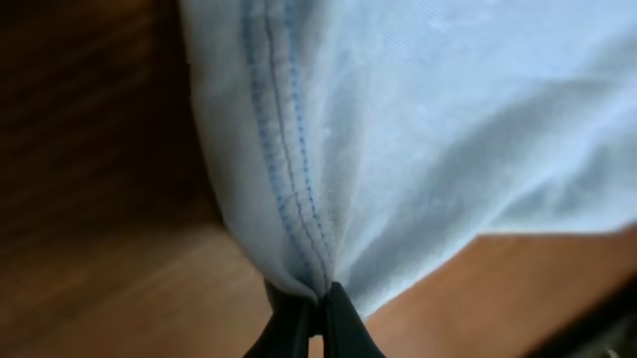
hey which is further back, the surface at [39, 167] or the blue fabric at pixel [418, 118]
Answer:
The blue fabric at pixel [418, 118].
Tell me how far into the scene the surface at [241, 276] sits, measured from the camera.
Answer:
109 mm.
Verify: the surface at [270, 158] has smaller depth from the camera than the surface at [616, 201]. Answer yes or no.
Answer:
Yes.
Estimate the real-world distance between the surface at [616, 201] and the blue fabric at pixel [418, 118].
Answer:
143 mm.
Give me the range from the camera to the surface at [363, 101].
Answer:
95 mm.
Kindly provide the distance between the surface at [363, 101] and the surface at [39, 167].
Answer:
82 mm.
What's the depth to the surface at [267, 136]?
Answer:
87 mm.
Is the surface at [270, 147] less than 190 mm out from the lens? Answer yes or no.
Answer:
Yes.
